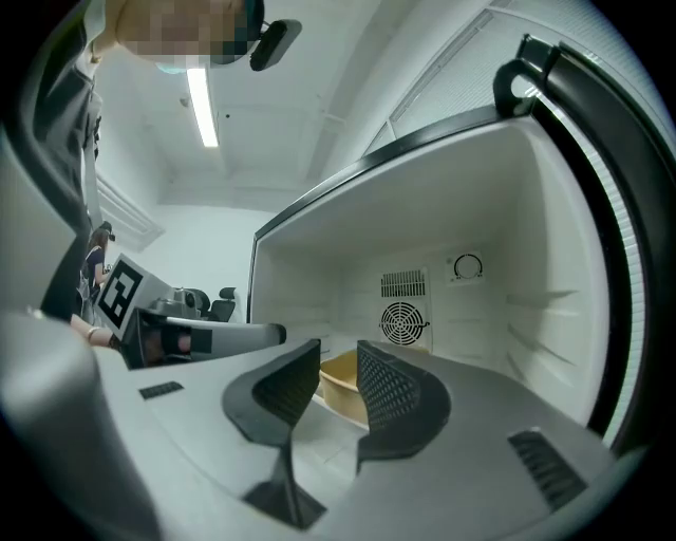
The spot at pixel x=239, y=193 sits 243.4 cm from the camera.
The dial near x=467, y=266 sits 22.2 cm from the camera.
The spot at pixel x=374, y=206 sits 15.7 cm from the camera.
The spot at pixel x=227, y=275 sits 211.8 cm from the camera.
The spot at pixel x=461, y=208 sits 13.6 cm from the camera.
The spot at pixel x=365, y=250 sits 29.8 cm from the camera.
